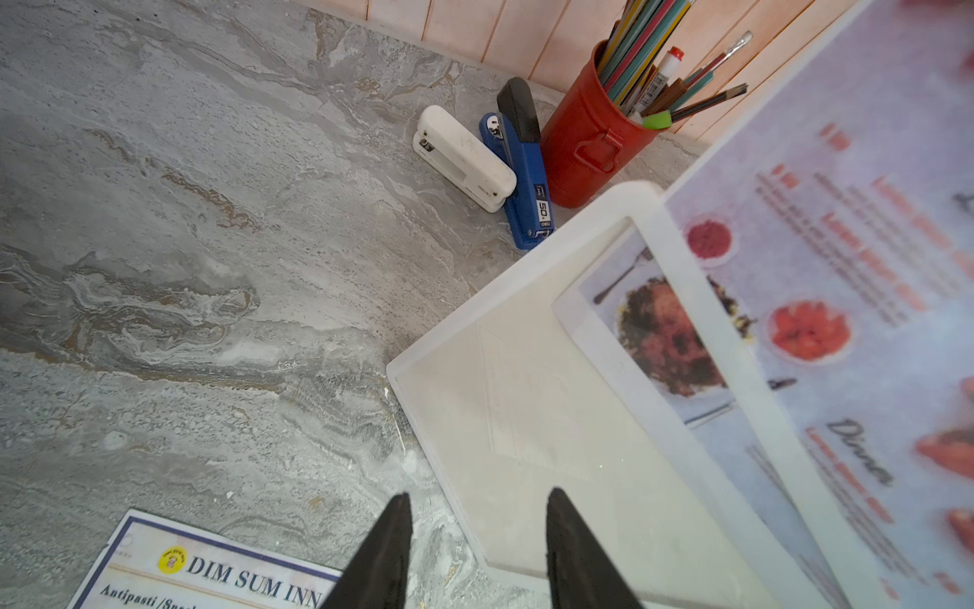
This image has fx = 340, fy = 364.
Q1. If a fog effect that thickens with distance were added to this image, which of the blue stapler at column 509, row 130 or the DIM SUM INN menu at column 823, row 214 would look more washed out?
A) the blue stapler B) the DIM SUM INN menu
A1. A

Q2. Suppose the photo fades out column by column, beginning on the right. Is the DIM SUM INN menu at column 823, row 214 gone before the middle of the picture?
A) no B) yes
A2. B

Q3. If the DIM SUM INN menu at column 823, row 214 were slid straight up to the top edge of the photo, would it still be in the left half?
A) yes B) no
A3. B

Q4. If someone wrongly assumed the DIM SUM INN menu at column 823, row 214 and the blue stapler at column 509, row 130 were equally far from the camera, would they underestimate or overestimate how big the blue stapler at column 509, row 130 is compared with the DIM SUM INN menu at column 823, row 214?
A) overestimate B) underestimate
A4. B

